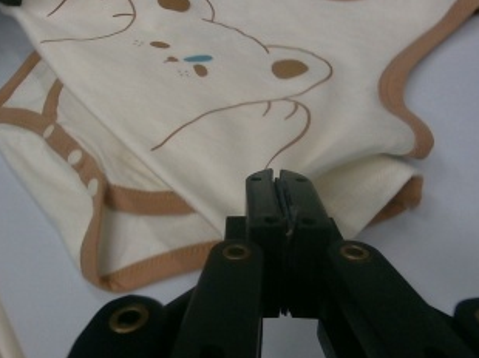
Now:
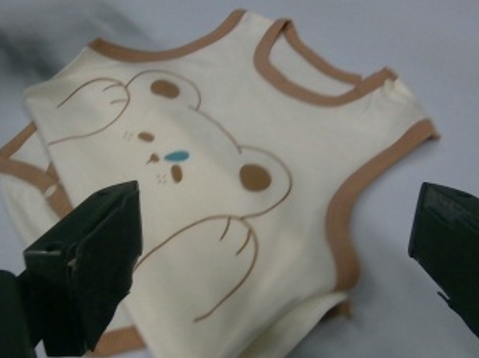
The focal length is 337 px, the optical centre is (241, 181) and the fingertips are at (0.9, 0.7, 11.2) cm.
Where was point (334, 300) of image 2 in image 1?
[407, 171]
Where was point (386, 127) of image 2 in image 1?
[425, 9]
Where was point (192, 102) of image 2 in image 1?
[205, 14]
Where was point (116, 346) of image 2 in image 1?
[141, 278]
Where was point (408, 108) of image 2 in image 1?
out of view
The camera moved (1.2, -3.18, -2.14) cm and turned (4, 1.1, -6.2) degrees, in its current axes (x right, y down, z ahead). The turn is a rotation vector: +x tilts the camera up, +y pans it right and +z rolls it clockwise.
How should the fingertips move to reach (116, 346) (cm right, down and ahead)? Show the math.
In image 1: (141, 278)
Lens distortion: small
Corrected for the turn = (141, 278) rotated by (-4, -1.1, 6.2) degrees = (120, 293)
Shift in y = 293 − 346 = -53 px
Pixels from centre = 293 − 181 = 112 px
Depth = (focal length × move down − pixels from centre × move ahead) / shift = (337 × (-3.18) − 112 × (-2.14)) / (-53) = (-1071.66 − (-239.68)) / (-53) = -831.98 / (-53) = 15.7 cm
Right of the camera = (x − centre x) × depth / focal length = (116 − 241) × 15.7 / 337 = -5.8 cm
Down from the camera = (y − centre y) × depth / focal length = (346 − 181) × 15.7 / 337 = 7.7 cm
Offset = (right, down, depth) − fingertips = (-5.8, 7.7, 15.7) − (0.9, 0.7, 11.2) = (-6.7, 7.0, 4.5) cm
Between the fingers? no
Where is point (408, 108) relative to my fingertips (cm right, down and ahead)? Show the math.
In image 1: out of view, so can't triangulate
Depth by eye ≈ 23.9 cm
Right of the camera = (x − centre x) × depth / focal length = (408 − 241) × 23.9 / 337 = 11.8 cm
Down from the camera = (y − centre y) × depth / focal length = (108 − 181) × 23.9 / 337 = -5.2 cm
Offset = (right, down, depth) − fingertips = (11.8, -5.2, 23.9) − (0.9, 0.7, 11.2) = (10.9, -5.9, 12.7) cm
Between the fingers? no
